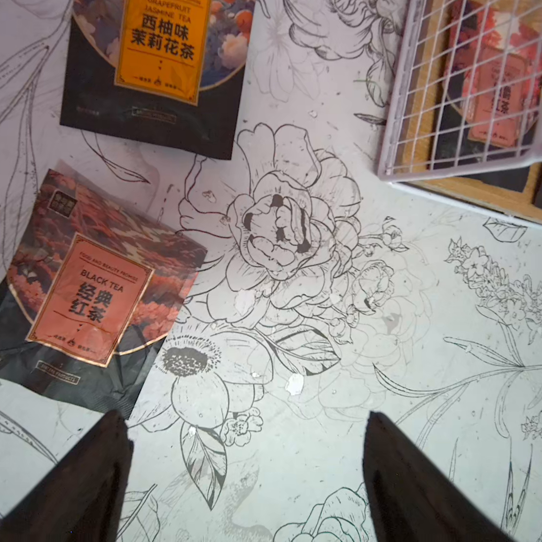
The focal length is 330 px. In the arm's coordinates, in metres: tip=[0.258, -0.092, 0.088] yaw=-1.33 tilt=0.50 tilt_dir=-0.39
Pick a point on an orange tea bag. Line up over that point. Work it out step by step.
Orange tea bag: at (158, 49)
Going straight down, the gripper lands at: (202, 335)
Gap right in the image ≈ -0.019 m
Gap up in the image ≈ 0.129 m
Image right, in the arm's axes = (cos(yaw), sin(yaw)) = (cos(-1.33), sin(-1.33)) = (0.238, -0.971)
Image up, in the arm's axes = (-sin(yaw), cos(yaw)) = (0.971, 0.238)
Move = gap right · image right + gap up · image up = -0.019 · (0.238, -0.971) + 0.129 · (0.971, 0.238) = (0.121, 0.049) m
New position = tip + move = (0.258, -0.092) + (0.121, 0.049) = (0.379, -0.043) m
Distance to move = √(0.121² + 0.049²) = 0.131 m
Lined up before moving (within 0.02 m)? 0.131 ≥ 0.02, so no
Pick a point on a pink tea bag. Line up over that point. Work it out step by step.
Pink tea bag: at (84, 287)
Going straight down, the gripper lands at: (202, 335)
Gap right in the image ≈ -0.054 m
Gap up in the image ≈ 0.029 m
Image right, in the arm's axes = (cos(yaw), sin(yaw)) = (cos(-1.33), sin(-1.33)) = (0.238, -0.971)
Image up, in the arm's axes = (-sin(yaw), cos(yaw)) = (0.971, 0.238)
Move = gap right · image right + gap up · image up = -0.054 · (0.238, -0.971) + 0.029 · (0.971, 0.238) = (0.015, 0.059) m
New position = tip + move = (0.258, -0.092) + (0.015, 0.059) = (0.273, -0.033) m
Distance to move = √(0.015² + 0.059²) = 0.061 m
Lined up before moving (within 0.02 m)? 0.061 ≥ 0.02, so no
